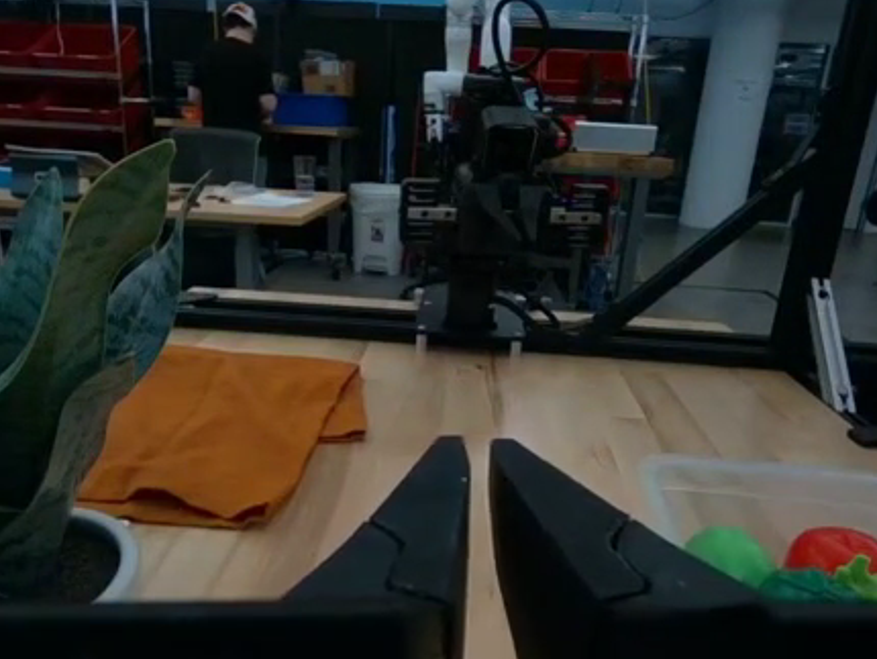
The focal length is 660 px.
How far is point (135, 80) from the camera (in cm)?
438.5
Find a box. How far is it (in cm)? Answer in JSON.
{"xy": [327, 72], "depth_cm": 424.8}
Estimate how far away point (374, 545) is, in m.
0.07
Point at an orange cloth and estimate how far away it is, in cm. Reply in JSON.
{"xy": [223, 419], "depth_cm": 53.2}
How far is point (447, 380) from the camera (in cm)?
66.1
